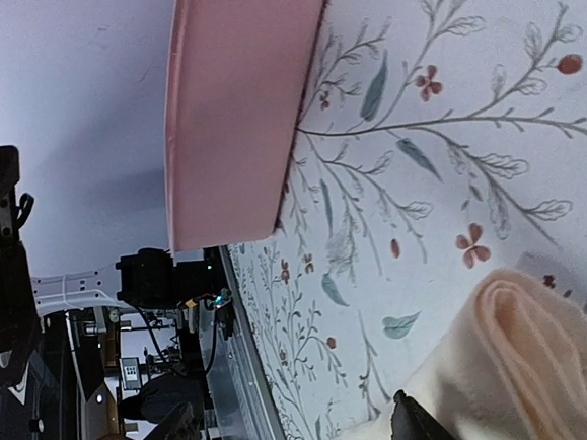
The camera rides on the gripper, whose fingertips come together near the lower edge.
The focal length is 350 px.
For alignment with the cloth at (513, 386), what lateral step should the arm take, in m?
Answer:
right: 0.059
